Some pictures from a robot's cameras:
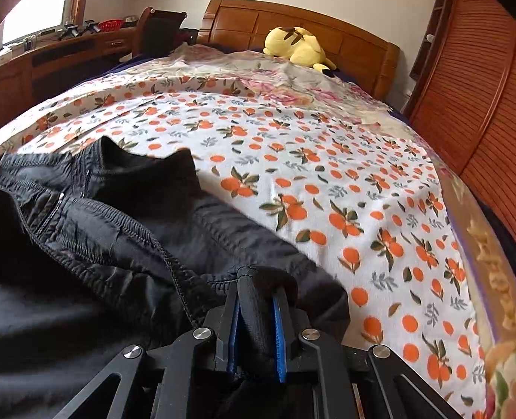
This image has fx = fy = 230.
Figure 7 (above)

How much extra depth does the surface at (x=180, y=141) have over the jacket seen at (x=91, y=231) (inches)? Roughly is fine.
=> 8
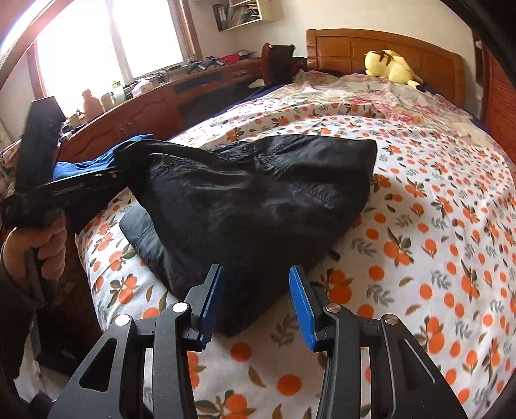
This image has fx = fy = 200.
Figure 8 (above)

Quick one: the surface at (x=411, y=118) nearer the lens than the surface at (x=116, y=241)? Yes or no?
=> no
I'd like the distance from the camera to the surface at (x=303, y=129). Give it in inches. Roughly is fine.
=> 21
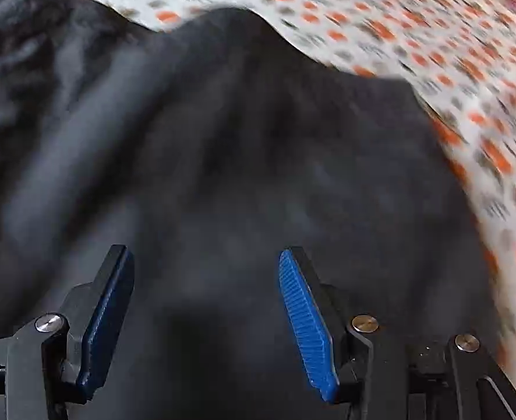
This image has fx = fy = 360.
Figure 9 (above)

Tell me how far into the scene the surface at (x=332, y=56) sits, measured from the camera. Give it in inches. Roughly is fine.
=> 12
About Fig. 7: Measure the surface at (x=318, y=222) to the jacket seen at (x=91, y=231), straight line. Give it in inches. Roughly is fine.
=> 10
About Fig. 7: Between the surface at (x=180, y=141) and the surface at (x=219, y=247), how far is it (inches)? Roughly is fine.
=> 9
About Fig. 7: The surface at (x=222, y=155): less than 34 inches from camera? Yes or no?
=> yes
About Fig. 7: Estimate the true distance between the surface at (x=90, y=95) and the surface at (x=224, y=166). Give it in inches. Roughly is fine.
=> 17
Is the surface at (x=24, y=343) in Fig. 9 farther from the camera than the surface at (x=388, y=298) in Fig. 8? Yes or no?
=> no
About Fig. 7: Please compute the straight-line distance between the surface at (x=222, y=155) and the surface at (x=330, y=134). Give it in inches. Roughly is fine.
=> 12
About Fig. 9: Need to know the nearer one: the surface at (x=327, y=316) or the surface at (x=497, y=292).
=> surface at (x=327, y=316)
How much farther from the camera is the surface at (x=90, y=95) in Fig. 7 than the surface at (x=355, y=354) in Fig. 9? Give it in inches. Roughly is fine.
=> 13
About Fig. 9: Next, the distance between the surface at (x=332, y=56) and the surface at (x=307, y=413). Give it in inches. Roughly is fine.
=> 12
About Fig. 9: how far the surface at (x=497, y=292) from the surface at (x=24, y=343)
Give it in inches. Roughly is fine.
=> 10
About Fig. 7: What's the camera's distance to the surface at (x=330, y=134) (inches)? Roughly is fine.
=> 21
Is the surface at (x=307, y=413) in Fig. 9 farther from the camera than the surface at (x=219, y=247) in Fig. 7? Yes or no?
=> no
